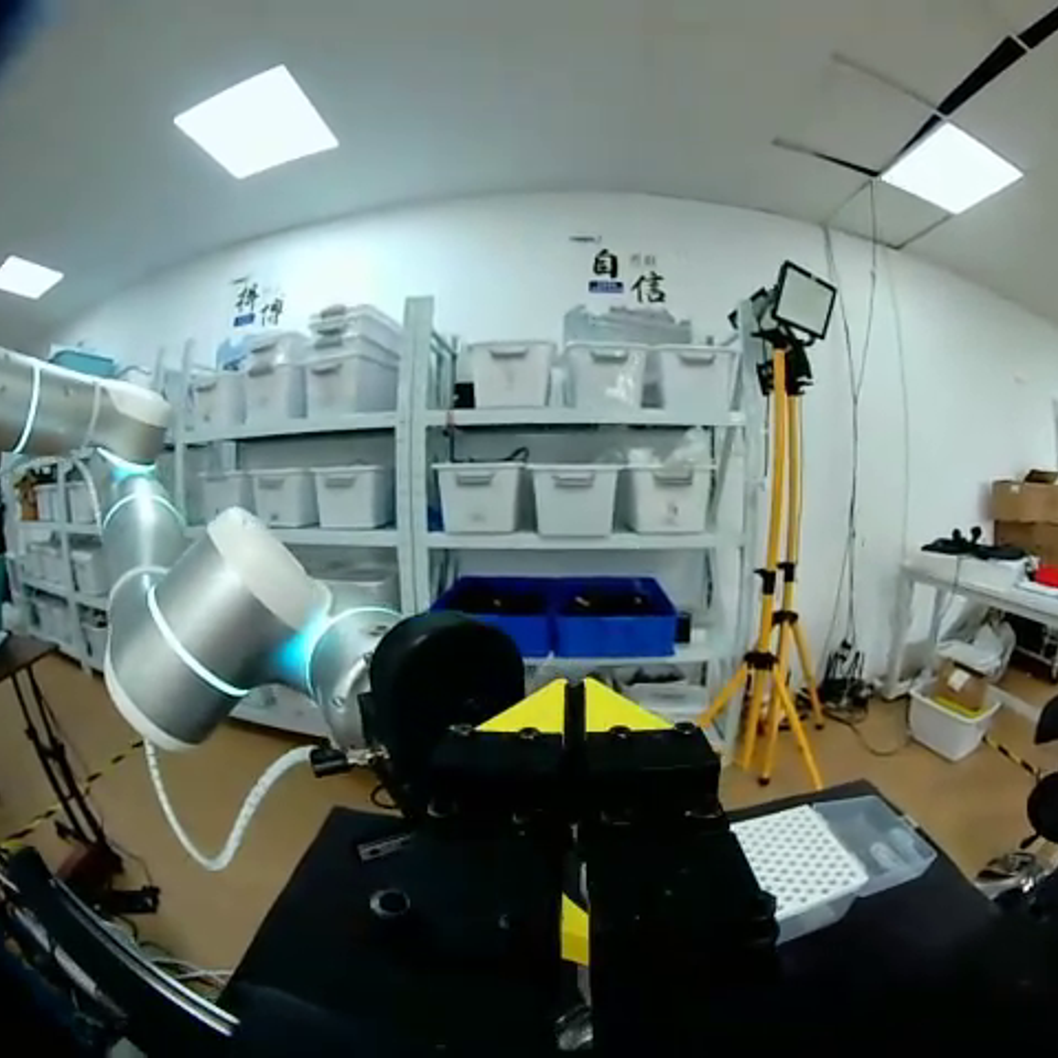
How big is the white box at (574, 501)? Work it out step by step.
Physical size ≈ 24.5 cm
Edges: (536, 501), (613, 501)
Apparent size = 613 - 536 = 77 px
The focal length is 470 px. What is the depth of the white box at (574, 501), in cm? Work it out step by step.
Depth = focal length * physical size / apparent size = 470 * 24.5 / 77 = 149.5 cm
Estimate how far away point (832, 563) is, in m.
2.138
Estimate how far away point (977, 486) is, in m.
2.184
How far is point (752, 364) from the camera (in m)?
1.533
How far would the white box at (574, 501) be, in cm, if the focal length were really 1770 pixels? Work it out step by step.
Depth = focal length * physical size / apparent size = 1770 * 24.5 / 77 = 563.2 cm
